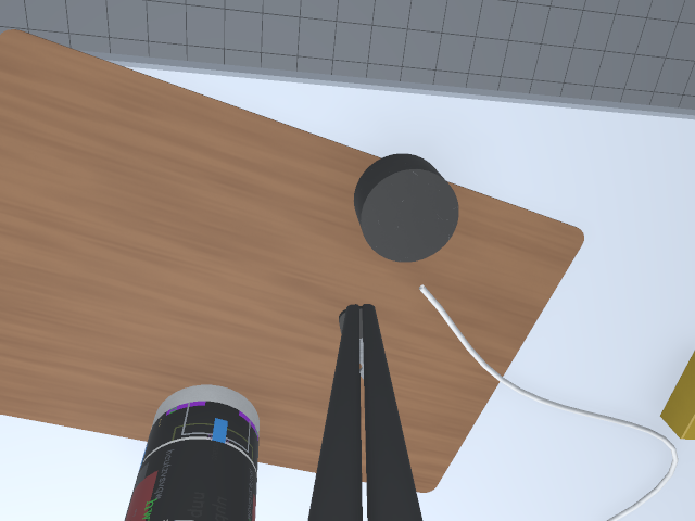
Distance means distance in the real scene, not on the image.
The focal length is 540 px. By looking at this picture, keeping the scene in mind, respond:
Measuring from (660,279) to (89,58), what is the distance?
34.4 centimetres

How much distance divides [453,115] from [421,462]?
9.59 inches

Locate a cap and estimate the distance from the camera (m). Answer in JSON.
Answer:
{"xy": [405, 207], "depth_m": 0.266}

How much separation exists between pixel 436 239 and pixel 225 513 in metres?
0.17

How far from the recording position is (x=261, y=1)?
83.7cm

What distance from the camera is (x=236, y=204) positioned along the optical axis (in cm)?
28.6

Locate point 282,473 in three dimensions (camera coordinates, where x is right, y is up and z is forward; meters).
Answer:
(-0.045, -0.149, 0.377)

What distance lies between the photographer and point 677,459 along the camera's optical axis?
410 mm

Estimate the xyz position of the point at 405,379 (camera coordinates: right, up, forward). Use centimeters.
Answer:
(3.8, -7.7, 35.1)

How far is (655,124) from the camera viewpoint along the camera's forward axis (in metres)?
0.29

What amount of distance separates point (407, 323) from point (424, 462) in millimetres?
120

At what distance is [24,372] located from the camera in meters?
0.32

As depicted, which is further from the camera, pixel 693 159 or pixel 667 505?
pixel 667 505

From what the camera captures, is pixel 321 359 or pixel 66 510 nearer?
pixel 321 359

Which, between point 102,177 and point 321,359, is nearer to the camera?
point 102,177

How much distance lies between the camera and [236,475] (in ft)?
0.94

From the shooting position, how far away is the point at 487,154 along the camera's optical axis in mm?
290

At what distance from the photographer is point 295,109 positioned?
10.58 inches
